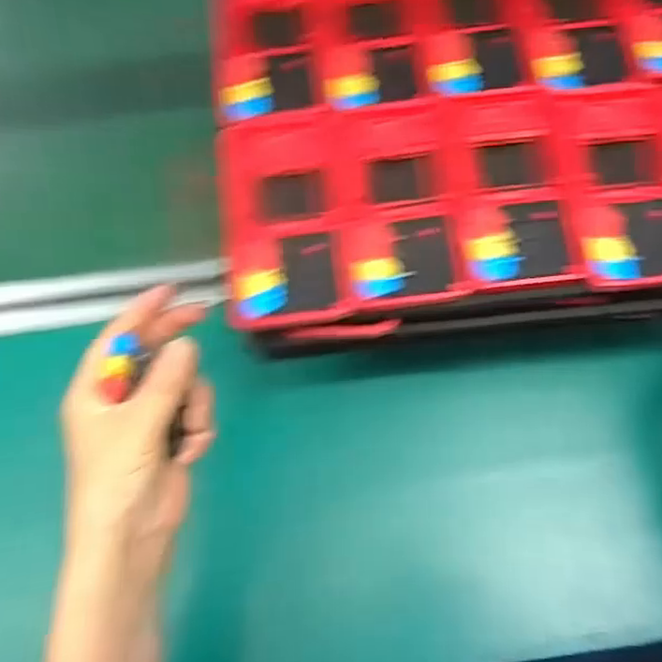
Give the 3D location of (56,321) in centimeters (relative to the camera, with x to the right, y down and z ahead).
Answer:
(-25.8, -0.9, 65.0)

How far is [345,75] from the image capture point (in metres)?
0.40

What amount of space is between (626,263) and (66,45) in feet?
5.06

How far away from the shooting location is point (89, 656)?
0.36m

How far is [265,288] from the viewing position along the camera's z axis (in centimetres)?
36.0

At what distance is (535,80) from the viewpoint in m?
0.38

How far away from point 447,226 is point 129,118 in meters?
1.52

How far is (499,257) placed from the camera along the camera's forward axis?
345 millimetres

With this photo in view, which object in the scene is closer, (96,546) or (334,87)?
(96,546)

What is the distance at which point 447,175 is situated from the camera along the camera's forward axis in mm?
364

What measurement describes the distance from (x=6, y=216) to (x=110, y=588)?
1.75 meters

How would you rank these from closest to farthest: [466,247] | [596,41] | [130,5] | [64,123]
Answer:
[466,247]
[596,41]
[130,5]
[64,123]

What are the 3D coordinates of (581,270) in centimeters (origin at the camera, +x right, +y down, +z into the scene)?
(13.6, -3.3, 33.7)

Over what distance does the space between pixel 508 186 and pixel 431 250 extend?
0.06 m

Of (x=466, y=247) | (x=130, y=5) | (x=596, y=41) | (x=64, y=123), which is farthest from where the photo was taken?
(x=64, y=123)

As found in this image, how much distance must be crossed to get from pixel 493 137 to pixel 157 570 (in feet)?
1.03

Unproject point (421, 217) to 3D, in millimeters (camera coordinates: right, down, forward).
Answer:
(52, -64, 361)

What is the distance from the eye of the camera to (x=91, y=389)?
0.37m

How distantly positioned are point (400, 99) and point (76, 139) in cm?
150.3

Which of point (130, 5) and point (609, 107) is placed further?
point (130, 5)

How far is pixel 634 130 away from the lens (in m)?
0.36

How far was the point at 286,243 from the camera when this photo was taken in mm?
362
